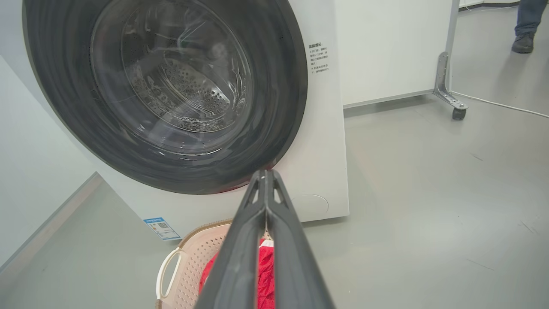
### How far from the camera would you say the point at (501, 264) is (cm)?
42.3 cm

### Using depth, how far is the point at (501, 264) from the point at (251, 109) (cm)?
61.9 cm

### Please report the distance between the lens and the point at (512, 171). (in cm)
59.0 cm

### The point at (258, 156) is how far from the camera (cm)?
45.6 cm

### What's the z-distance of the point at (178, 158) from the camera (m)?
0.480 m

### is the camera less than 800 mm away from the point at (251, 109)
yes

